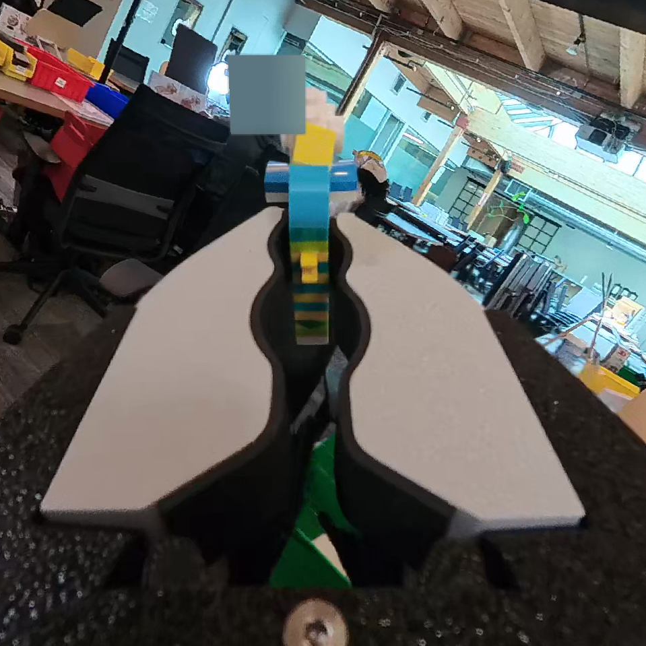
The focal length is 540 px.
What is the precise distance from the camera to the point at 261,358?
3.37 inches

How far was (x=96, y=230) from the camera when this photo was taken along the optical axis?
1.946 metres

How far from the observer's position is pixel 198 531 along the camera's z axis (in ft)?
0.229

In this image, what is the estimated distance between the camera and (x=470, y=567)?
62 mm

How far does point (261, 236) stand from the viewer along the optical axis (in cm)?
11.2

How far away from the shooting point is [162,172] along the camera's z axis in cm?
194.6

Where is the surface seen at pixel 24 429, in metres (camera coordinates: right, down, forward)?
(-0.040, 0.013, 0.074)

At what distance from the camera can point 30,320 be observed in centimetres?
211.3

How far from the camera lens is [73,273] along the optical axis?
2.217 meters

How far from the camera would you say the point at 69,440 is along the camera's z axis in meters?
0.073

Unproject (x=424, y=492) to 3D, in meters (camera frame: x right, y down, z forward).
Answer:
(0.012, 0.020, 0.069)
